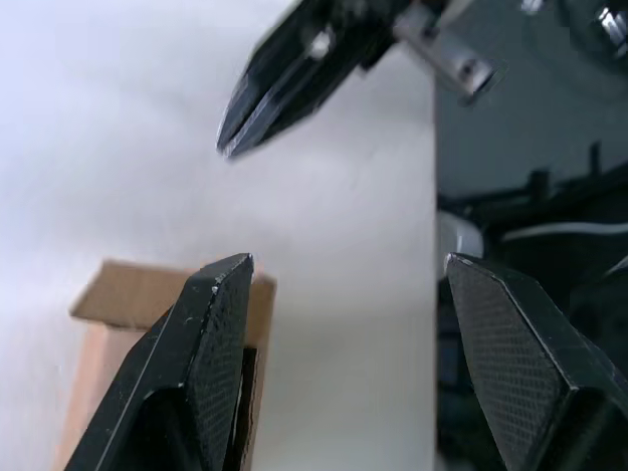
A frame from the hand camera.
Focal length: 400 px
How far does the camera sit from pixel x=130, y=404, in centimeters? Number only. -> 5.5
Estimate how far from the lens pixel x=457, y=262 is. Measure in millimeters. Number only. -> 96
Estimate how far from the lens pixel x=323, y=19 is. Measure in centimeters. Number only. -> 15.3
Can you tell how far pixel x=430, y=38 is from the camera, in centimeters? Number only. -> 15.3
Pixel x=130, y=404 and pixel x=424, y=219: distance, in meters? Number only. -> 0.254
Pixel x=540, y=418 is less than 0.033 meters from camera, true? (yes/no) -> no
